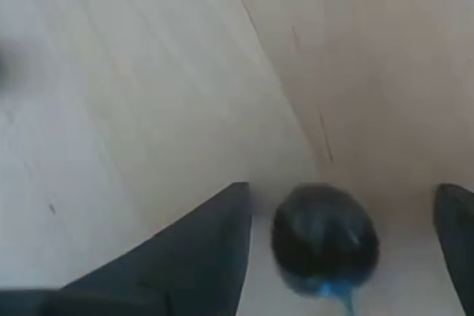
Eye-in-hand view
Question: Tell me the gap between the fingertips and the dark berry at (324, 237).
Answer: 0.012 m

